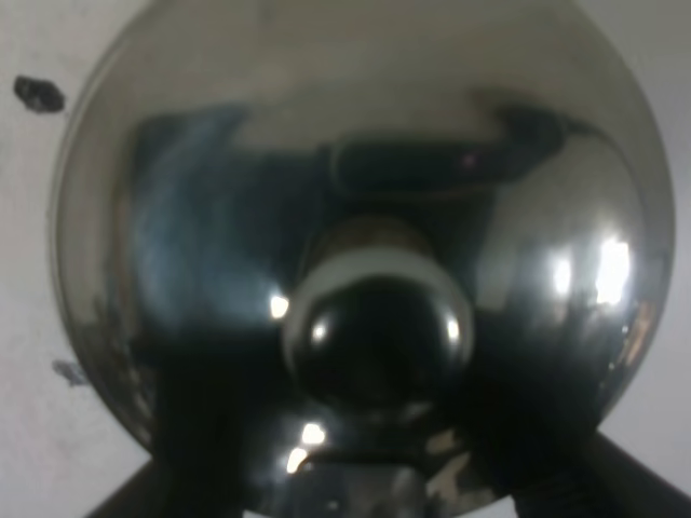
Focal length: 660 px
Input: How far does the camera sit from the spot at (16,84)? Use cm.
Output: 15.9 cm
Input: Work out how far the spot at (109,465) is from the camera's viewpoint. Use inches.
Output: 7.5 in
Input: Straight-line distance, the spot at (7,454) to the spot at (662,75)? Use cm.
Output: 20.2 cm
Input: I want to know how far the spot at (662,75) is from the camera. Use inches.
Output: 6.4 in
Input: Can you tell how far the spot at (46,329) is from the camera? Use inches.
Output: 7.0 in
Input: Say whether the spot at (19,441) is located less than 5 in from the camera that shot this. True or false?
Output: False
